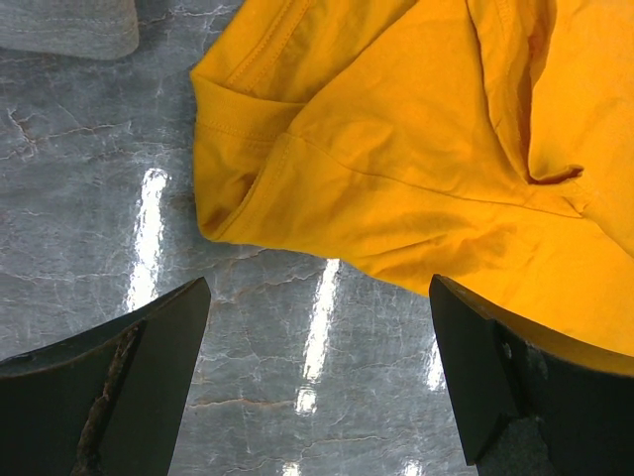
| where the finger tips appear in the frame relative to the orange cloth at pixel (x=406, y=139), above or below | Below. |
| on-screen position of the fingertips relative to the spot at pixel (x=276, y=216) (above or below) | Below. |
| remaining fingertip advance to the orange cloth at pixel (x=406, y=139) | 9 cm. |
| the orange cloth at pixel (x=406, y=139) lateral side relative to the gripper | Right. |
